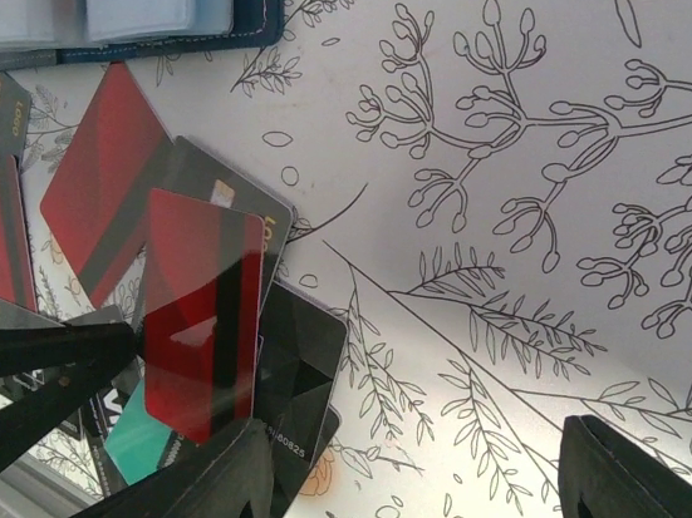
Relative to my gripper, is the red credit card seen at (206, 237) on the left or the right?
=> Left
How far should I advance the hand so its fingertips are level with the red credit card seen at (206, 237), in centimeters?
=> 8.7 cm
